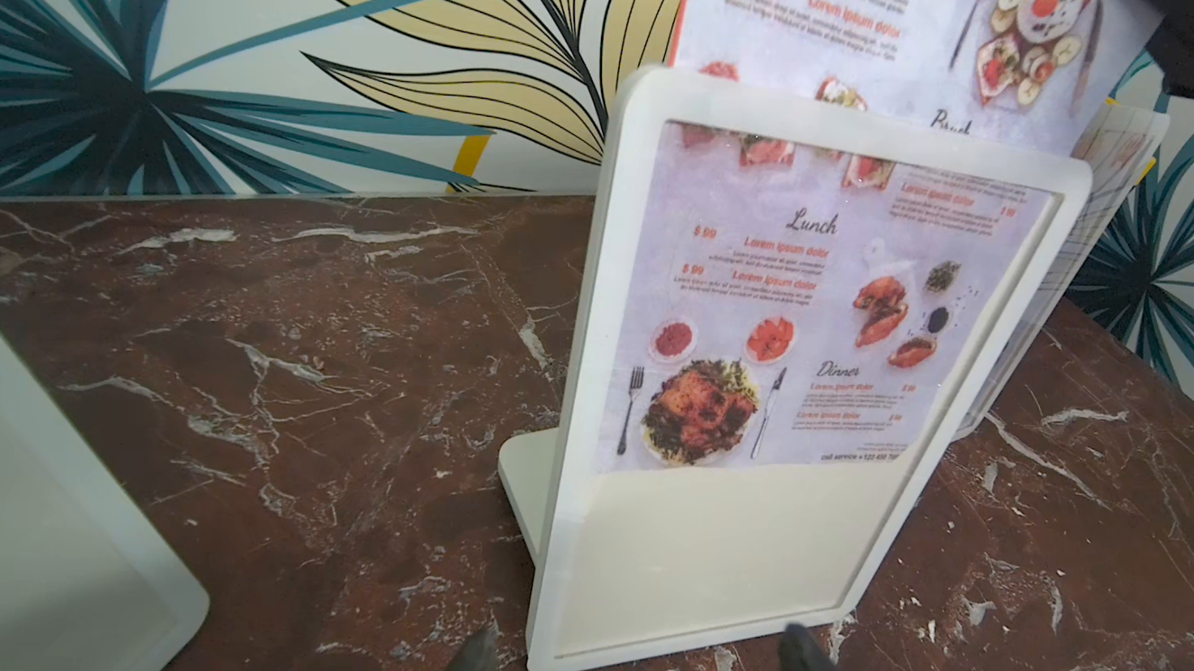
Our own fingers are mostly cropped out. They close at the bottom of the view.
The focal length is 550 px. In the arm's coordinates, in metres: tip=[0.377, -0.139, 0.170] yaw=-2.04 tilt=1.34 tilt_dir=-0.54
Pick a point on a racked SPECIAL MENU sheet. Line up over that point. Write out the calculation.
Racked SPECIAL MENU sheet: pixel (818, 274)
Where the gripper would land: below the picture
Gap right in the picture ≈ 0.053 m
Gap up in the picture ≈ 0.100 m
Picture right, in the arm's axes = (cos(yaw), sin(yaw)) = (cos(-2.04), sin(-2.04)) = (-0.452, -0.892)
Picture up, in the arm's axes = (-sin(yaw), cos(yaw)) = (0.892, -0.452)
Move = gap right × picture right + gap up × picture up = 0.053 × (-0.452, -0.892) + 0.100 × (0.892, -0.452) = (0.065, -0.092) m
Goal = tip + move = (0.377, -0.139) + (0.065, -0.092) = (0.442, -0.231) m
Distance to move = √(0.065² + (-0.092)²) = 0.113 m
Lined up to begin with (within 0.02 m)? 0.113 ≥ 0.02, so no
